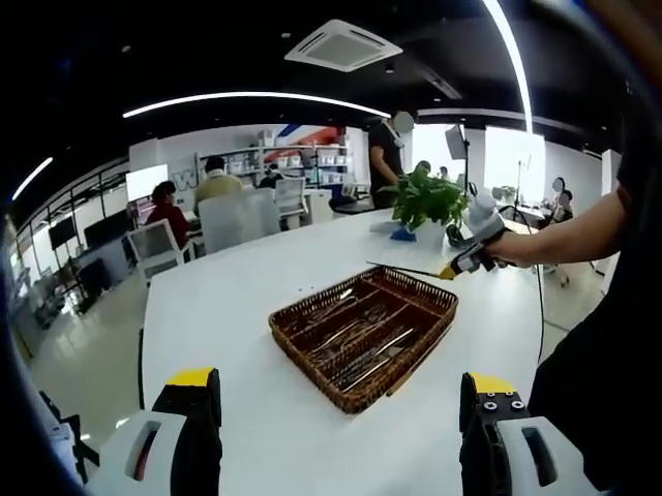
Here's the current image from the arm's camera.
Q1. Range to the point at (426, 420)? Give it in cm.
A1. 25.1

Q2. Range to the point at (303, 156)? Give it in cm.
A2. 447.0

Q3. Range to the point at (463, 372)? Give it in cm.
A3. 32.1

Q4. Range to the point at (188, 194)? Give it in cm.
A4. 345.8

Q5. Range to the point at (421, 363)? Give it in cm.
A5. 35.3

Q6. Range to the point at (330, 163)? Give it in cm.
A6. 501.0

